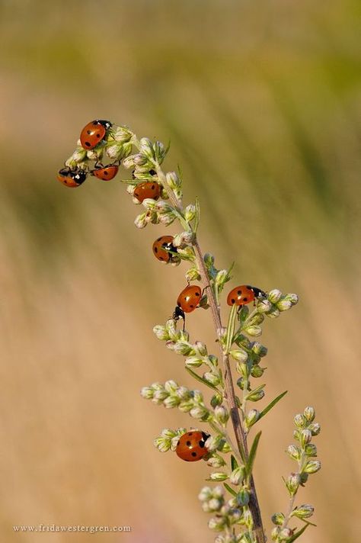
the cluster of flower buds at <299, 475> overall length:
2.7 cm
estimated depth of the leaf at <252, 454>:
19.4 cm
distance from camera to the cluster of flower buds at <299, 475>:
21.5 cm
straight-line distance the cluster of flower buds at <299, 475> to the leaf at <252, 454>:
2.5 cm
